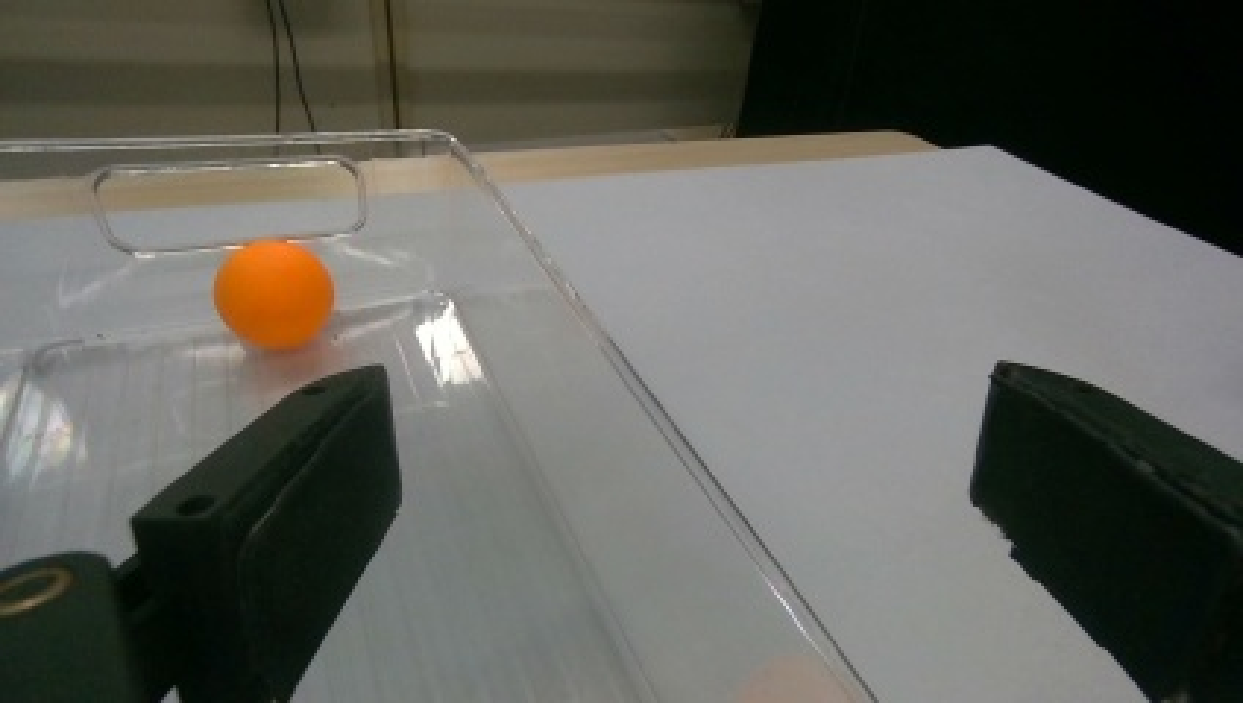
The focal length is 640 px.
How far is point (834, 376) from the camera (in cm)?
29.2
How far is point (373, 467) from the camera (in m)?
0.085
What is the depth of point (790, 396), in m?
0.275
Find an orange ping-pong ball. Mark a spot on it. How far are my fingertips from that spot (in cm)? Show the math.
Where the fingertips would meet: pixel (676, 393), depth ≈ 11.4 cm
Orange ping-pong ball: pixel (274, 279), depth ≈ 23.4 cm
Ahead = object depth − fingertip depth = 23.4 − 11.4 = 12.0 cm
Right of the fingertips ≈ -13.8 cm
Down from the fingertips ≈ -3.4 cm
Total distance = √(ahead² + right² + down²) = √(12.0² + (-13.8)² + (-3.4)²) = 18.6 cm
